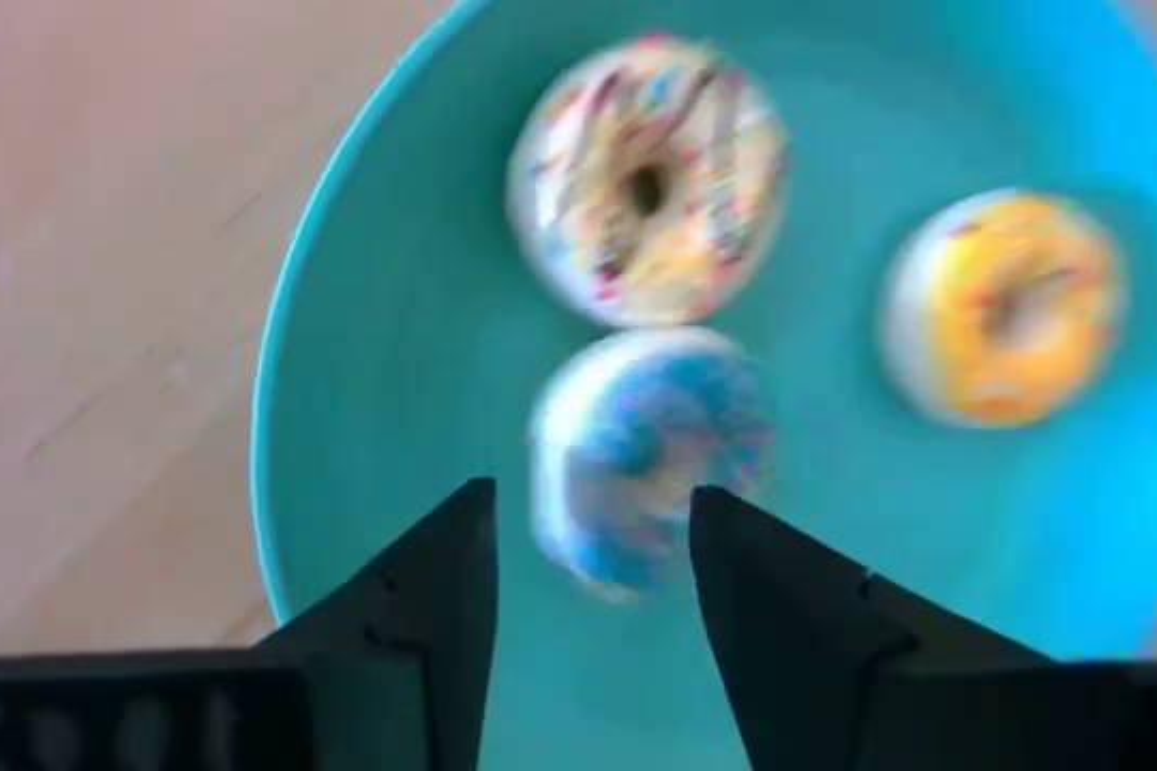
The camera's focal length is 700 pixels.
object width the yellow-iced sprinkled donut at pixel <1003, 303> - 4.6 cm
